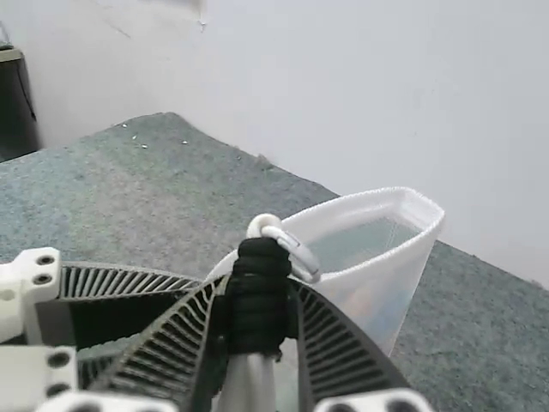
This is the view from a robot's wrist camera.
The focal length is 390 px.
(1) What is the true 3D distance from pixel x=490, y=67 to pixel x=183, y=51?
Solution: About 0.496 m
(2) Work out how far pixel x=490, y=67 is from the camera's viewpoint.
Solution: About 0.416 m
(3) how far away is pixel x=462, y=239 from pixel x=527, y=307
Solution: About 0.110 m
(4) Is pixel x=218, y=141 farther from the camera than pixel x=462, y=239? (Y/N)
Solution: Y
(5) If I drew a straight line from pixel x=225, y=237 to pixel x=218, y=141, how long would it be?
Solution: About 0.271 m
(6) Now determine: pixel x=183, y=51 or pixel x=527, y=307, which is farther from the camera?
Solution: Pixel x=183, y=51
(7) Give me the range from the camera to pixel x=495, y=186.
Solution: About 0.467 m
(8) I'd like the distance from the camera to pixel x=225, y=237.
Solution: About 0.491 m
